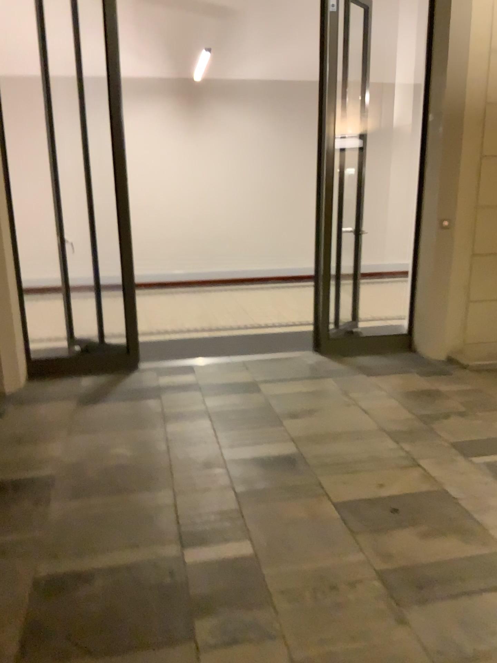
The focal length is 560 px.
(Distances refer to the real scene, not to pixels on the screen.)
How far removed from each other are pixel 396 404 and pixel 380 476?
1.05 meters

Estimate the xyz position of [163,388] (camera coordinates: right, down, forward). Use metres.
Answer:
(-0.65, 0.49, 4.27)

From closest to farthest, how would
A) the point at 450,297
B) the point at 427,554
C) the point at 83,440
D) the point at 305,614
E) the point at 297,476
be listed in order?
the point at 305,614, the point at 427,554, the point at 297,476, the point at 83,440, the point at 450,297

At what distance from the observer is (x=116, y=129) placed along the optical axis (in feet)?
14.2

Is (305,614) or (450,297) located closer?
(305,614)

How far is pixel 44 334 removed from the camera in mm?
4988

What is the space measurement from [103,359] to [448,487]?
3062 mm

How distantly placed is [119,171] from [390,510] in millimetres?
3184

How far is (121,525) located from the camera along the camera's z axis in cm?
255

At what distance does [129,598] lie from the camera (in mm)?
2105

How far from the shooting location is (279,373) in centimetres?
458

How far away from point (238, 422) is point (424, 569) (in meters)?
1.65

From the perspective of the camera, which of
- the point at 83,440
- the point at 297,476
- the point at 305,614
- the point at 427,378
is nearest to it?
the point at 305,614

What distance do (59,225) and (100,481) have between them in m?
1.87

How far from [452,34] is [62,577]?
15.0ft

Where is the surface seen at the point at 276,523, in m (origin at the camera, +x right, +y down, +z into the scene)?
(0.14, 0.92, 2.57)

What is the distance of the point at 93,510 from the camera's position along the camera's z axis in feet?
8.79

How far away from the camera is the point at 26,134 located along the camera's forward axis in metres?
4.50

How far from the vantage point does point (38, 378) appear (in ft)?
14.7

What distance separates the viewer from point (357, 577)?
2.21m

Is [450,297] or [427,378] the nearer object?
[427,378]

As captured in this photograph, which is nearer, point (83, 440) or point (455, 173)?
point (83, 440)

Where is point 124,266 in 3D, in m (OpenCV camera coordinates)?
(-1.01, -0.47, 4.53)
